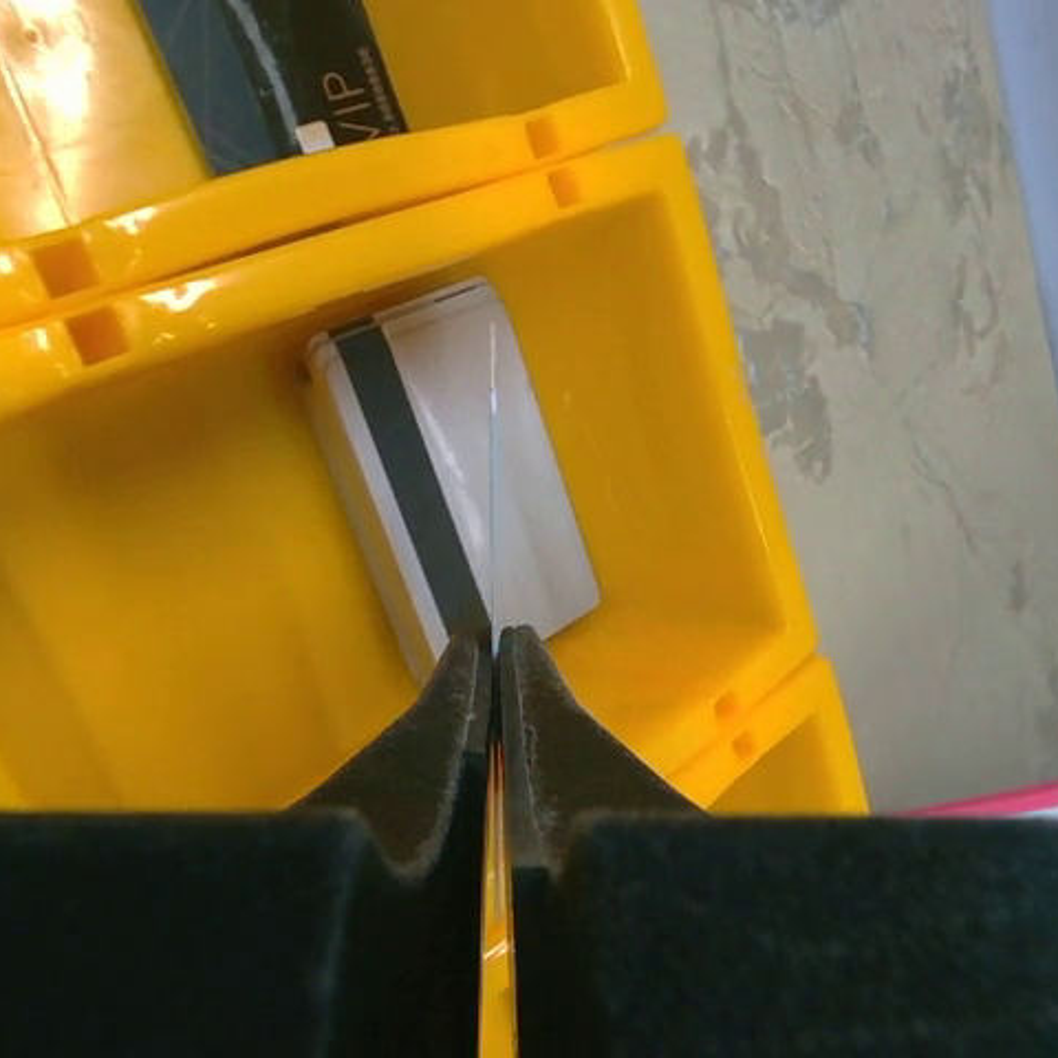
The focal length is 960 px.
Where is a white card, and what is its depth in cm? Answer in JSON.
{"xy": [523, 497], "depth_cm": 24.5}
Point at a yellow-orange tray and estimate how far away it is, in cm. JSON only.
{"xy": [214, 210], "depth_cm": 13.7}
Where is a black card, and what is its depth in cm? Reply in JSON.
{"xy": [270, 78], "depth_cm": 21.8}
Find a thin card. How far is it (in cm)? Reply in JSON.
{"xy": [494, 552], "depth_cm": 24.1}
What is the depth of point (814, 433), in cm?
34.1
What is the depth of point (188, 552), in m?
0.212
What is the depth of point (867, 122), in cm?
35.8
